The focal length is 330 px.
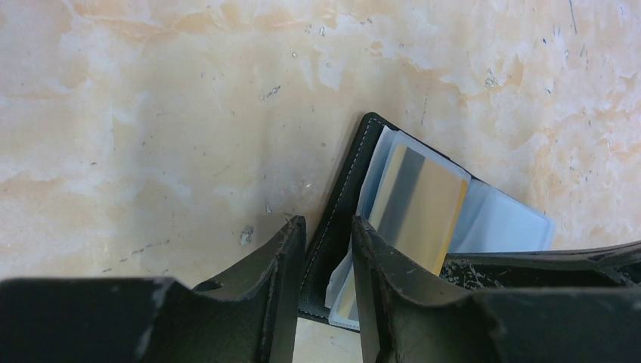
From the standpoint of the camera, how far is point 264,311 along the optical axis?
2.62 inches

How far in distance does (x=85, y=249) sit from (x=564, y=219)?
0.955 ft

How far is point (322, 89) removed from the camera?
157 millimetres

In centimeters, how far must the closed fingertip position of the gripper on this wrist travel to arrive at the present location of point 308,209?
1.2

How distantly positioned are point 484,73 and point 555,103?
0.239 ft

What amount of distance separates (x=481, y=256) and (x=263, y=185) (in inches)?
4.34

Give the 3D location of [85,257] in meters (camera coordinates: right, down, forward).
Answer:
(-0.090, 0.028, 0.121)

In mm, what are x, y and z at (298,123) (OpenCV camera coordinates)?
(-13, -27, 153)

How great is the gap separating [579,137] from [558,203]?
0.177 feet

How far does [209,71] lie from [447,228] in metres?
0.139

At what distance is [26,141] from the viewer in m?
0.113

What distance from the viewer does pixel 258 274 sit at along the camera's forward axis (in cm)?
8.1

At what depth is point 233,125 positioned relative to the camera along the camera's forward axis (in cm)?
14.1

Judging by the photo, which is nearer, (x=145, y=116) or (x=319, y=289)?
(x=145, y=116)

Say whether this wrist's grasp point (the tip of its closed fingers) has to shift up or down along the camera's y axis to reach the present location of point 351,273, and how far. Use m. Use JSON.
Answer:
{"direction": "down", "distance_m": 0.025}

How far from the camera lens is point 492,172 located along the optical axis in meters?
0.206

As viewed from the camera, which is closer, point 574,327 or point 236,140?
point 574,327

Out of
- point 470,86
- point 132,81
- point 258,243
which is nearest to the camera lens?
point 132,81

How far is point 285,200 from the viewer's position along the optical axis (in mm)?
151

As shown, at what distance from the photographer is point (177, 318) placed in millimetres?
35

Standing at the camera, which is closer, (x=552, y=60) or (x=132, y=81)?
(x=132, y=81)

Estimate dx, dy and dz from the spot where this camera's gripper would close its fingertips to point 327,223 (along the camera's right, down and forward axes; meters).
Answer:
(0.001, 0.001, 0.008)

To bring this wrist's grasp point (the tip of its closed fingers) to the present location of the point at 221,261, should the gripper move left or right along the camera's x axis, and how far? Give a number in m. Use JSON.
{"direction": "left", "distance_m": 0.045}

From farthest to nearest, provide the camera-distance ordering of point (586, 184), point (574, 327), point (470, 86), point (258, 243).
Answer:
point (586, 184), point (470, 86), point (258, 243), point (574, 327)

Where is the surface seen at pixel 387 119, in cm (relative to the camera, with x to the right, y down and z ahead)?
(3.3, -3.3, 17.3)

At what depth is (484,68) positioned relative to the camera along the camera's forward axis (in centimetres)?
20.1

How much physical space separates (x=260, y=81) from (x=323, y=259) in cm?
8.8
